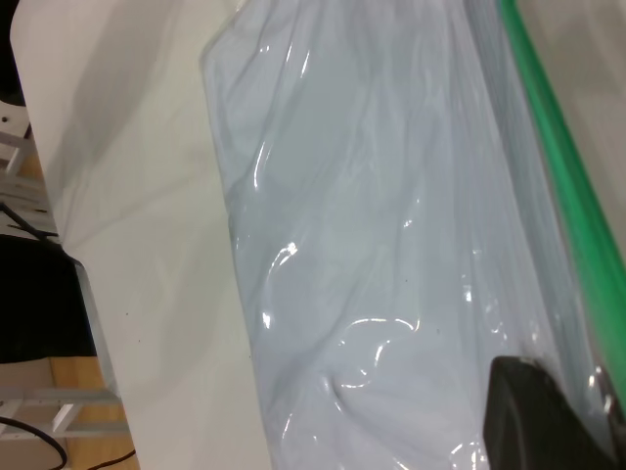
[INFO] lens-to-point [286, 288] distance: 11.4 inches
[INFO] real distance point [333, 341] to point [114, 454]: 54.0 inches
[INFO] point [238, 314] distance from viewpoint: 12.6 inches
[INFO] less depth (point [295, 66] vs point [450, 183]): point [450, 183]
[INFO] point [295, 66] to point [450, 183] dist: 4.7 inches
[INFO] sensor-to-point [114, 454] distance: 57.4 inches
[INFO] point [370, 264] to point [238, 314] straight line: 3.7 inches
